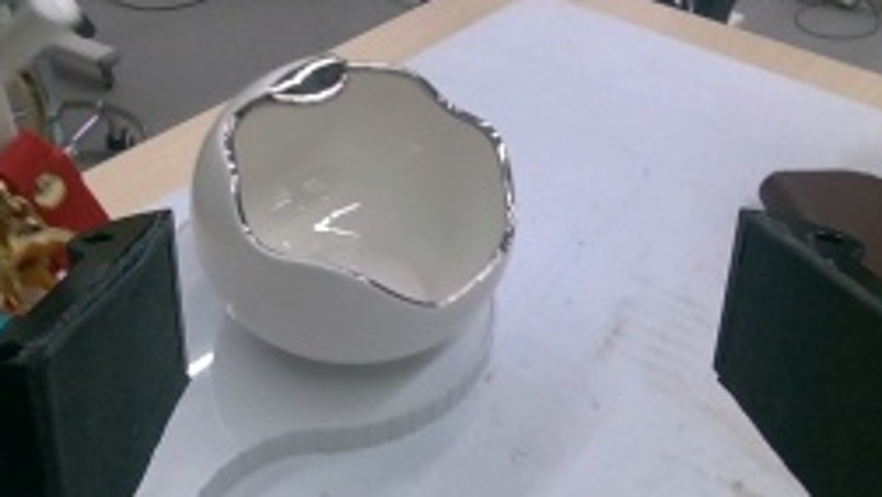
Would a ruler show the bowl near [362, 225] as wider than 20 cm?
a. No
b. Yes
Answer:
a
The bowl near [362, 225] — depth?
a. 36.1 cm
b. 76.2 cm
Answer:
a
